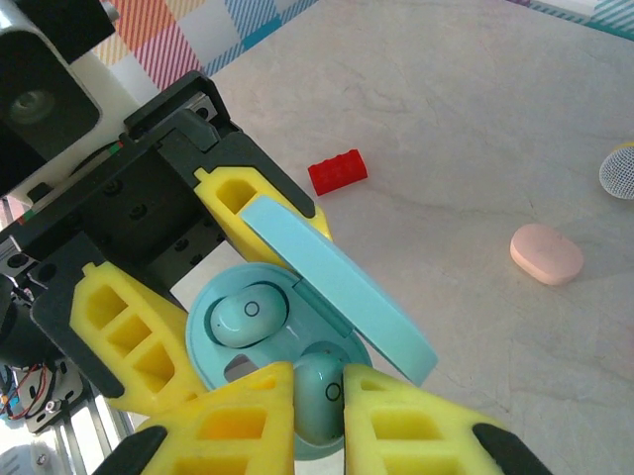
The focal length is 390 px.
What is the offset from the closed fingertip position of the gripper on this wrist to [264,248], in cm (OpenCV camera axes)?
(-1.6, -3.2, 2.7)

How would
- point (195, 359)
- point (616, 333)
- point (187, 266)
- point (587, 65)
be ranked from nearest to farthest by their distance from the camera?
point (195, 359) → point (187, 266) → point (616, 333) → point (587, 65)

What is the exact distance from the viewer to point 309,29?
64.4 centimetres

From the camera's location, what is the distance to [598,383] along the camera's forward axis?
0.301 metres

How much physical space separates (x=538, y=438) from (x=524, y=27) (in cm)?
50.1

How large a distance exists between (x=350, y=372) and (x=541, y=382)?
30.1cm

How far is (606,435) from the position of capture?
11.19 inches

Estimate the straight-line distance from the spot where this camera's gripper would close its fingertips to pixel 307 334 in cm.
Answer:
1.8

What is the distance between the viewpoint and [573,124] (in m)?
0.422

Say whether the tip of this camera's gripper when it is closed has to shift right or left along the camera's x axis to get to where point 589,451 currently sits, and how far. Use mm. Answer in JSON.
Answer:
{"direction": "right", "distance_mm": 201}

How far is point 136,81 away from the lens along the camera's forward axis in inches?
25.21

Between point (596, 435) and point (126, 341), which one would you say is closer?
point (126, 341)

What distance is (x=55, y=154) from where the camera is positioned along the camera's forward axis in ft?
0.338

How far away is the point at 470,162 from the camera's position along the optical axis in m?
0.433

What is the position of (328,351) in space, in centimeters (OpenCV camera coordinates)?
(0.4, 3.1, 10.5)

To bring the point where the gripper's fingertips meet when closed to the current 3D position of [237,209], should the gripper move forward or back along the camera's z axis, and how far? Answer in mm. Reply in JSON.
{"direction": "forward", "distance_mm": 35}

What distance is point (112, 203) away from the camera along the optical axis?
0.130 metres

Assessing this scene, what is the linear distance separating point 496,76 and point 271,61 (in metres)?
0.338

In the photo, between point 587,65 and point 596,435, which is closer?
point 596,435

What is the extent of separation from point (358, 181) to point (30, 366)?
16.72 inches

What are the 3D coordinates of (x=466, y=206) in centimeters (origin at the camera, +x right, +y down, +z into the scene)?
(16.1, -3.4, 40.7)

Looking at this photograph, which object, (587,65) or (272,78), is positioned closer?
(587,65)

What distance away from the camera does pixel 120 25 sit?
1.895 feet

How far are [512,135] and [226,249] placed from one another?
35.3 cm

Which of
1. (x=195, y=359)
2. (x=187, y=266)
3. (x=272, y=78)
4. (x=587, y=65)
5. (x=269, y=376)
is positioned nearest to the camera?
(x=269, y=376)

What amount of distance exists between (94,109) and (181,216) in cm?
6.2

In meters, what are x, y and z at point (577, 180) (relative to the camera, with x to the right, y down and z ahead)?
(0.267, -0.059, 0.388)
